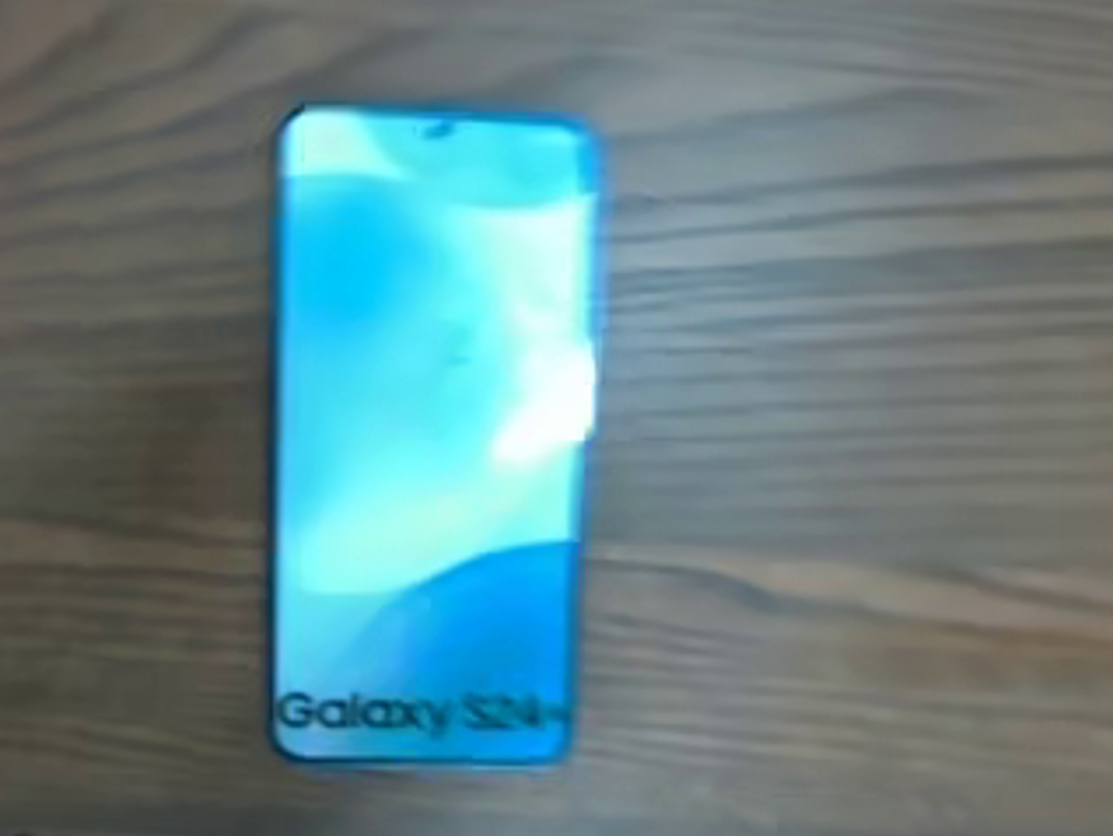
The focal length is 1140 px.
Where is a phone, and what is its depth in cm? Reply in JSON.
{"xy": [439, 201], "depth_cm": 26.4}
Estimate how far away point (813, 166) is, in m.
0.280
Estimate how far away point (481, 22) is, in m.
0.268
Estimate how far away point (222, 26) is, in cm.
26.3
